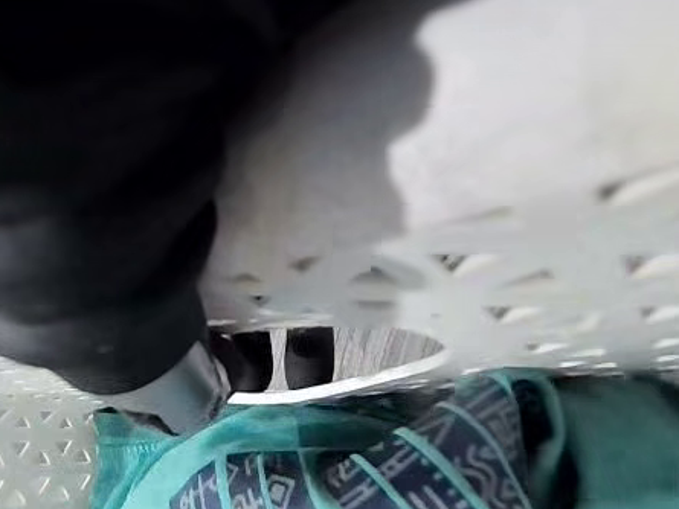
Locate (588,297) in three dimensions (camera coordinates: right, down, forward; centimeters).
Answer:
(4.7, 0.9, 9.7)

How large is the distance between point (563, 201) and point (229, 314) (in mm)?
67

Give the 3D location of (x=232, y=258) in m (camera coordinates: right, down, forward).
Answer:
(-0.019, 0.001, 0.080)

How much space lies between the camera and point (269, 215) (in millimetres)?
71

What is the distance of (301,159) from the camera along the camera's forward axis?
6.2cm

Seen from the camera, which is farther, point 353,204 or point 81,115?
point 353,204

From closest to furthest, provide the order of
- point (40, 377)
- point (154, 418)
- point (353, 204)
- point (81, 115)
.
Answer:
1. point (81, 115)
2. point (353, 204)
3. point (154, 418)
4. point (40, 377)

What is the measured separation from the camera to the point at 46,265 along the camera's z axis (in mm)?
51

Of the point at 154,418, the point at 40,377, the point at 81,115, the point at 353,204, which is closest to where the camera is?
the point at 81,115

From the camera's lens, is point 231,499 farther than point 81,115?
Yes

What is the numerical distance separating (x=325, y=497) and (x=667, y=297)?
0.081 meters

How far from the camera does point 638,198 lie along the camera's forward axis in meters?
0.065

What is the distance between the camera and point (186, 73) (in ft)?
0.153

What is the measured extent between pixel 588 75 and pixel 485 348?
7.7cm

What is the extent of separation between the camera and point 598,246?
7.7 cm

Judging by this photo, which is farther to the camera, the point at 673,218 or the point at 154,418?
the point at 154,418

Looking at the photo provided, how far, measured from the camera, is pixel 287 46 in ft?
0.173

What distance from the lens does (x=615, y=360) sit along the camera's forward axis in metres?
0.141

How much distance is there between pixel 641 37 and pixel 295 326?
0.267ft

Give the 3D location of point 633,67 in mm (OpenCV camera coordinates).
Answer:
(28, -18, 51)

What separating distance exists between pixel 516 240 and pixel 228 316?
0.199 ft

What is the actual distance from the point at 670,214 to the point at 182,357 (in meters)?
0.080

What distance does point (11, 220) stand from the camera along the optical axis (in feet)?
0.152
